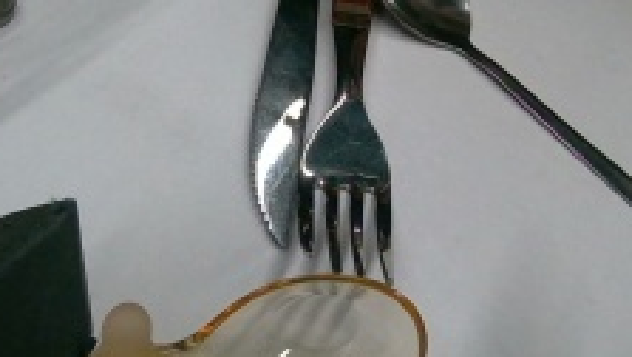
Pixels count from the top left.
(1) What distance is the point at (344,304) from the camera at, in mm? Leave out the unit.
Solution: 133
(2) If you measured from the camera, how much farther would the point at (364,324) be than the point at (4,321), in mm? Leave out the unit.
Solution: 63
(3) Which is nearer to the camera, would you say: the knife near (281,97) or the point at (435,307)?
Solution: point at (435,307)
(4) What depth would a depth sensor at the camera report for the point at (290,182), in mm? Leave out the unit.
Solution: 160
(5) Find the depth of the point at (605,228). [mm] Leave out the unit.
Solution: 162
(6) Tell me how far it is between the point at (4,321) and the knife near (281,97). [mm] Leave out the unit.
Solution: 117
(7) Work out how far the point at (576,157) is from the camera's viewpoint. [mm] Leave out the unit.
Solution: 177
